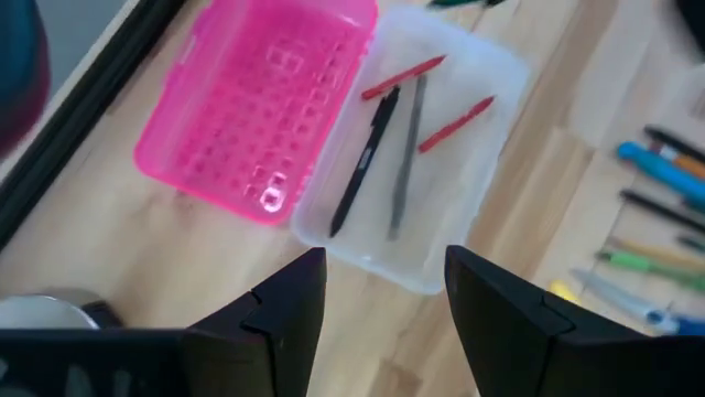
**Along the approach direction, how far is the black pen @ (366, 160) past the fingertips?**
Approx. 20.6 cm.

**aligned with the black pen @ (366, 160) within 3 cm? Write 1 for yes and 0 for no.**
1

